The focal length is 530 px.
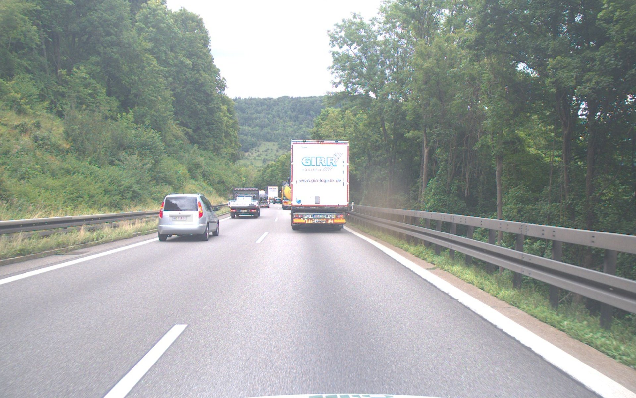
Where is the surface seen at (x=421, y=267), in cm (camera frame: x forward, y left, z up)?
(1160, -214, -148)

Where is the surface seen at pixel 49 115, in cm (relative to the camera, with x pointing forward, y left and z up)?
(4399, 2250, 632)

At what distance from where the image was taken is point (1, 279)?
9644mm

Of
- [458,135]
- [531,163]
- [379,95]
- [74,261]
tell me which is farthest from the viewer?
[379,95]

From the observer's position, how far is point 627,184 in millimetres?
21460

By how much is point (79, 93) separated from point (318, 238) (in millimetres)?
42720

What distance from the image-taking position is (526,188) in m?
23.4

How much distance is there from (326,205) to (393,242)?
546 centimetres

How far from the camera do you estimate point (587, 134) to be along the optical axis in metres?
16.2

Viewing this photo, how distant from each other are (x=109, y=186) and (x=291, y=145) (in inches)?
564

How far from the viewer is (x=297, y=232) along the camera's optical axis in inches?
929

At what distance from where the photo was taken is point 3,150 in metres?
30.8

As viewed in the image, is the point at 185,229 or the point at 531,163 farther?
the point at 531,163

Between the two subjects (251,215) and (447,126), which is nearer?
(447,126)

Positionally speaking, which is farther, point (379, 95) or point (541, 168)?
point (379, 95)

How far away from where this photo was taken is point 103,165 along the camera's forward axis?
36.3 meters

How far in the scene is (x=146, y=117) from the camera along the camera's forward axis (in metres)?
54.0

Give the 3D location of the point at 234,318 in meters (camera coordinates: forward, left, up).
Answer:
(6.64, 1.10, -1.45)

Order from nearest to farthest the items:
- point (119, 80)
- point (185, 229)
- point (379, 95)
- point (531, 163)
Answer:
point (185, 229), point (531, 163), point (379, 95), point (119, 80)

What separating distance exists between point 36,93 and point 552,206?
124 ft

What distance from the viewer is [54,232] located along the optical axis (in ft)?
48.7

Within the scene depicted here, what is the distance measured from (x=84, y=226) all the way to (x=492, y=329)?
14.7 metres

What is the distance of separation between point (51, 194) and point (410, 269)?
19.8 meters
